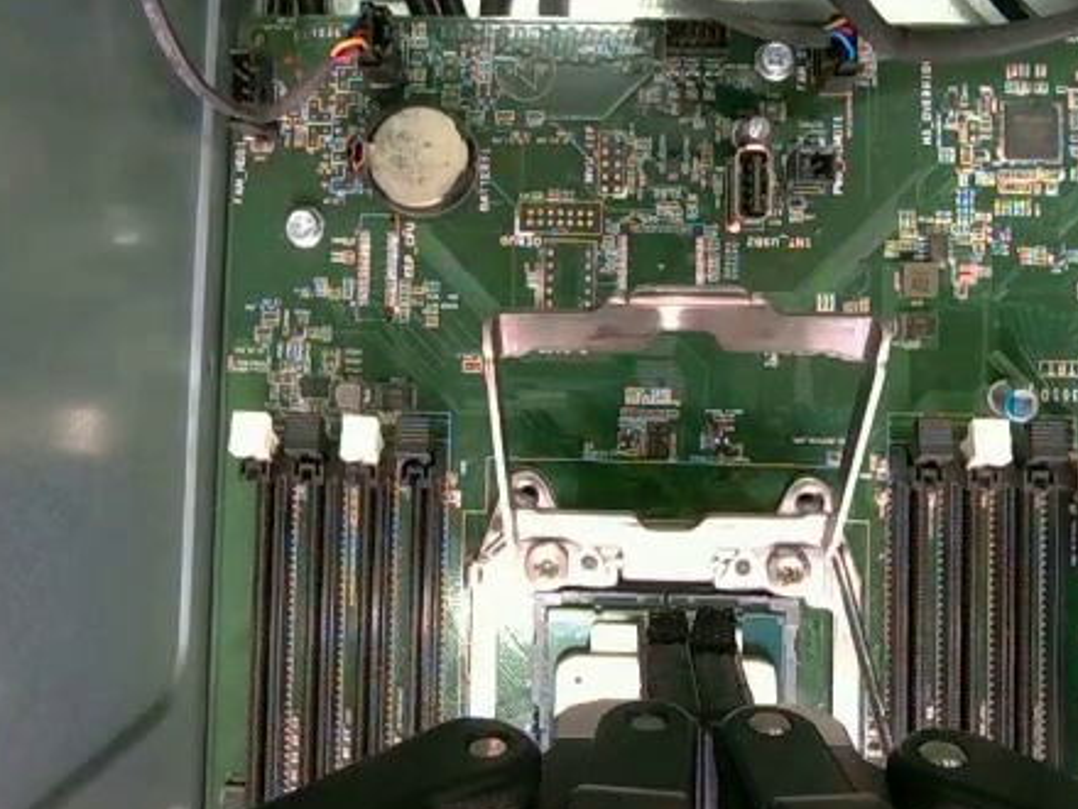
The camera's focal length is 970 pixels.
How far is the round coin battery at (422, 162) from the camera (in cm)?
19.6
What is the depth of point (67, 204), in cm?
14.7
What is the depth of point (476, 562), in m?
0.190
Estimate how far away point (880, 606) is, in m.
0.188
